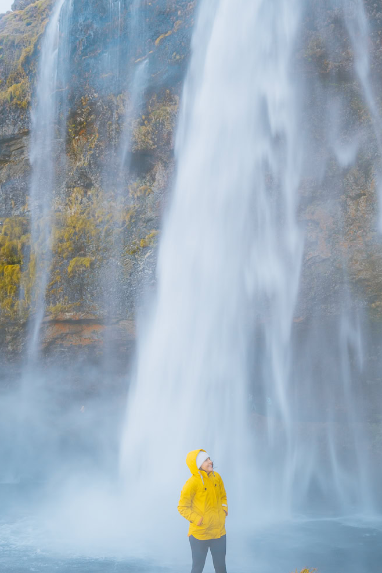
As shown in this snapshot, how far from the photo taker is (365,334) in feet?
52.5

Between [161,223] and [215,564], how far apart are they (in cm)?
1184

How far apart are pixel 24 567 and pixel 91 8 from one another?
57.0 ft

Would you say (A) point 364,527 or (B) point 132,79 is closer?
(A) point 364,527

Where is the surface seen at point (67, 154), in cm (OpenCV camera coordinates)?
(-442, -474, 1793)

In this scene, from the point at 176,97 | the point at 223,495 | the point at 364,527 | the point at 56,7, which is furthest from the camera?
the point at 56,7

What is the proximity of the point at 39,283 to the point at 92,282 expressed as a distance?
2.12 m

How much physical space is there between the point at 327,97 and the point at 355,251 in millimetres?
4641

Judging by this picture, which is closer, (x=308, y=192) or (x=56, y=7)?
(x=308, y=192)

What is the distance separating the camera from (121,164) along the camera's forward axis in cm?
1704

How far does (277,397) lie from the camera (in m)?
18.8

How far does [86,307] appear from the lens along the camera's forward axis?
54.8 feet

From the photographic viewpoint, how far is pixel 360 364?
17.3m

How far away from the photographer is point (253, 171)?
15.2m

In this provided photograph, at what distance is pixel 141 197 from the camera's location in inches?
653

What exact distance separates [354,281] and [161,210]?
641 centimetres

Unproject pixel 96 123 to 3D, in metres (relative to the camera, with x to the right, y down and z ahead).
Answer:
(-3.29, -5.69, 17.45)

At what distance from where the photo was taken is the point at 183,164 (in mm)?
15933

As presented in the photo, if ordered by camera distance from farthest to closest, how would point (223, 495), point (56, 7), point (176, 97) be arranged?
point (56, 7), point (176, 97), point (223, 495)

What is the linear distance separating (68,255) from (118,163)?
3.60 metres

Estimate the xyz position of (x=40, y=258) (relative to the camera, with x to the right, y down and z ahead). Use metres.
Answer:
(-5.32, -0.99, 17.63)

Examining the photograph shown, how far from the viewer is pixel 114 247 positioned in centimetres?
1655

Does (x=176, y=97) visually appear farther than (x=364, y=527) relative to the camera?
Yes
